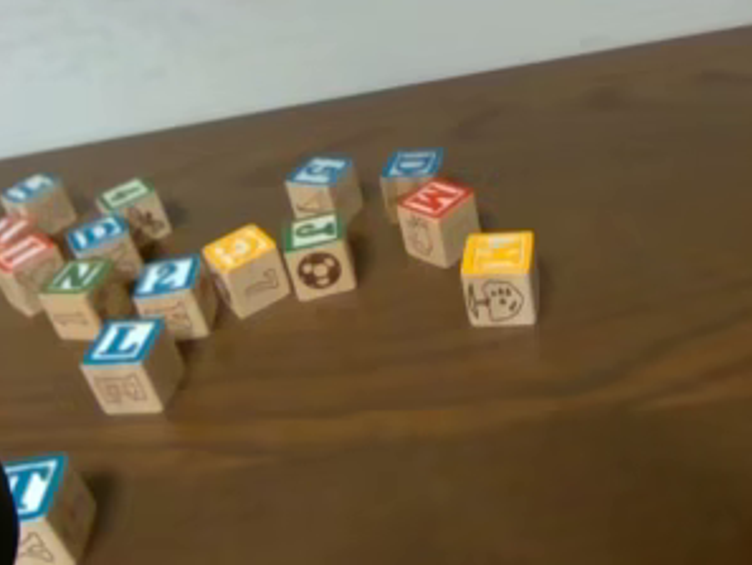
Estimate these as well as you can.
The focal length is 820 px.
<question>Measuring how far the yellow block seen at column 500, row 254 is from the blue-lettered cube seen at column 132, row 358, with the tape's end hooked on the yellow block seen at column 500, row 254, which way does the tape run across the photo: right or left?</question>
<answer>left</answer>
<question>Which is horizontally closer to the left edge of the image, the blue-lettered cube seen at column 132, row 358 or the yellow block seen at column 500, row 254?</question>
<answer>the blue-lettered cube</answer>
